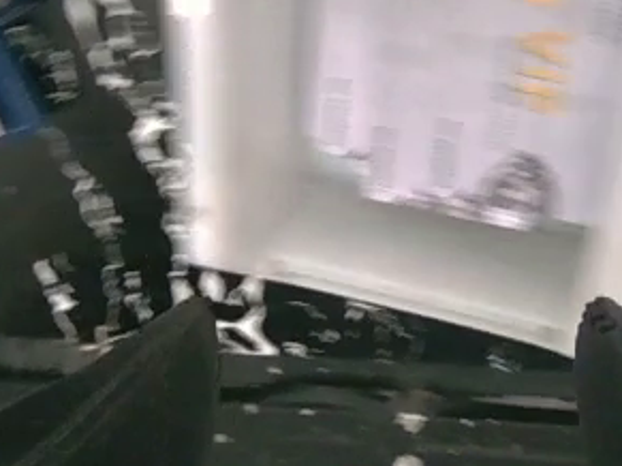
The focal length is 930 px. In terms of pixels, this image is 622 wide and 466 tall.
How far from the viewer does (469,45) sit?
26.8 centimetres

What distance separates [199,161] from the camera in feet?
0.813

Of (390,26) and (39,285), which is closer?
(390,26)

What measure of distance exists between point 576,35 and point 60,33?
0.607 ft

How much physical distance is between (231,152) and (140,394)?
0.499ft

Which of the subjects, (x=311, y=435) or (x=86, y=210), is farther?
(x=311, y=435)

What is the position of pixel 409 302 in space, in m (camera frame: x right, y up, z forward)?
(0.033, -0.022, 0.302)

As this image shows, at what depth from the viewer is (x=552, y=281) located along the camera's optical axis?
0.289m

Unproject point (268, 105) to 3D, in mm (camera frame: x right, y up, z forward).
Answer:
(-12, 37, 274)

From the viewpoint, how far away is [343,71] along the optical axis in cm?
29.0

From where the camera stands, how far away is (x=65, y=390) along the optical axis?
0.347ft

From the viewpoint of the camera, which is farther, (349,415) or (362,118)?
(349,415)

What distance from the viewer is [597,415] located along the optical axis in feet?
0.422

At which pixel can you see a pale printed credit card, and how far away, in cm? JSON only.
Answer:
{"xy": [471, 58], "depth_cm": 27.0}

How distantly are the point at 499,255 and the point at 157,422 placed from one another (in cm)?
19.9

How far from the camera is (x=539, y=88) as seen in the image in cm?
26.7

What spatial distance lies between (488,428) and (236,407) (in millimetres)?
115

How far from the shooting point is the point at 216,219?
259mm
